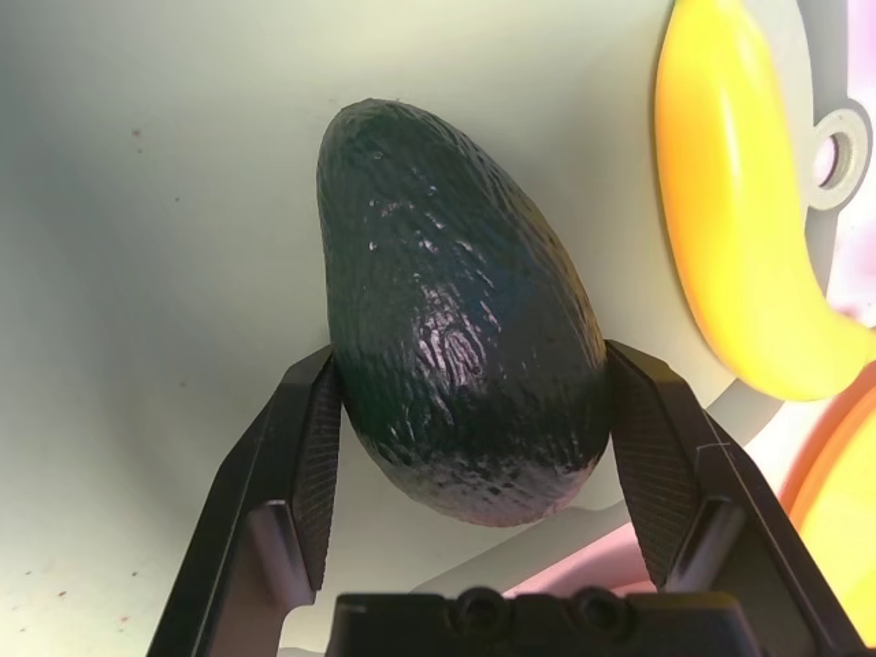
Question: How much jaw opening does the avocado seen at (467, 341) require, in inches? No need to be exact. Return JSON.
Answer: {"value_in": 2}

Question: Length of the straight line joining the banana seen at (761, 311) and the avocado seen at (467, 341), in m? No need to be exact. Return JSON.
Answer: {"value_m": 0.12}

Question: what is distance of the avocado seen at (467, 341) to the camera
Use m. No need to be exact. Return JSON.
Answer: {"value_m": 0.10}

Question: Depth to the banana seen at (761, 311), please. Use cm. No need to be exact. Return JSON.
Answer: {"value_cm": 16}

